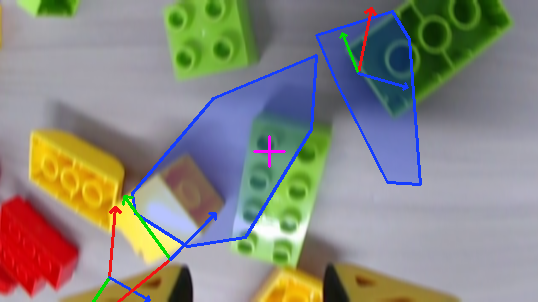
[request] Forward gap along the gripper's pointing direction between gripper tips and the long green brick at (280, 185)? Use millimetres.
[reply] 46
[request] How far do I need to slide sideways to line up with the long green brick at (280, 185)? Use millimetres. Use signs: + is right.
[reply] +4
